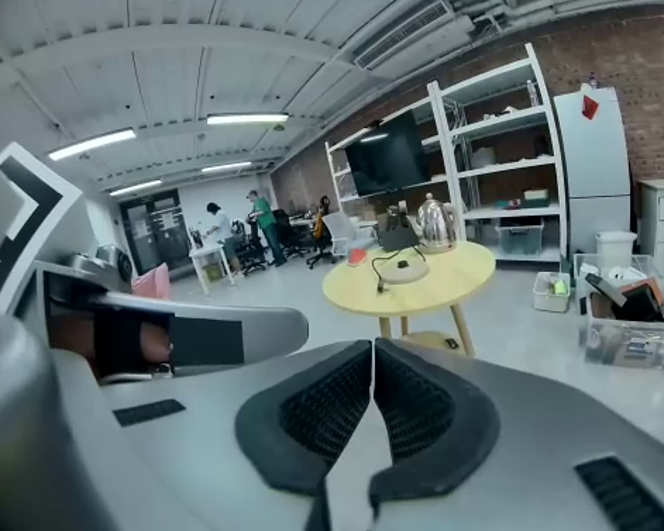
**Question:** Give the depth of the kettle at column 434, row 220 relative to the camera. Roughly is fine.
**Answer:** 705 mm.

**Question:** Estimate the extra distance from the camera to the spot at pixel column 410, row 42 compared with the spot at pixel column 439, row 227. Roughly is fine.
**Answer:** 749 mm.

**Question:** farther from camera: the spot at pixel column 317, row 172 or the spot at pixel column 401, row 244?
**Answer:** The spot at pixel column 317, row 172.

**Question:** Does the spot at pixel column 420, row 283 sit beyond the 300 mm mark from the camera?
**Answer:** Yes.

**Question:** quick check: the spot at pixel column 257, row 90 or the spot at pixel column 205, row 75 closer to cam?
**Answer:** The spot at pixel column 205, row 75.

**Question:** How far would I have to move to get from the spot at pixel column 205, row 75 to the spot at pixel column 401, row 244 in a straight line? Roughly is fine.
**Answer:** 3006 mm.

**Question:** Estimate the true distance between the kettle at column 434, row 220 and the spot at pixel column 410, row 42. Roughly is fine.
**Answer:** 2397 mm.

